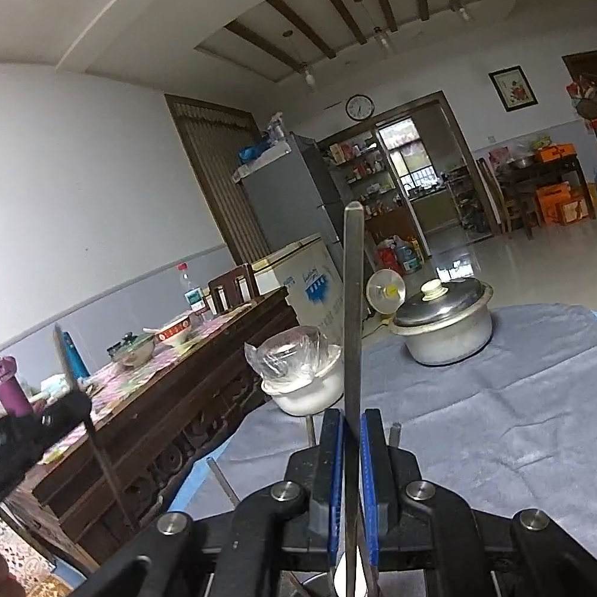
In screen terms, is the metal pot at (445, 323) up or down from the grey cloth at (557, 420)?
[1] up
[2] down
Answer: 1
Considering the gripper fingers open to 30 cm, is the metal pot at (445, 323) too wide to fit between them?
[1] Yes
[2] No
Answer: 2
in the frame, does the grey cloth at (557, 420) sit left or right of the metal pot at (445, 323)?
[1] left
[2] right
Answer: 2
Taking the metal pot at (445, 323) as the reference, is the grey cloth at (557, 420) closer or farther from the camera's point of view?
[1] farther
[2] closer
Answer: 2
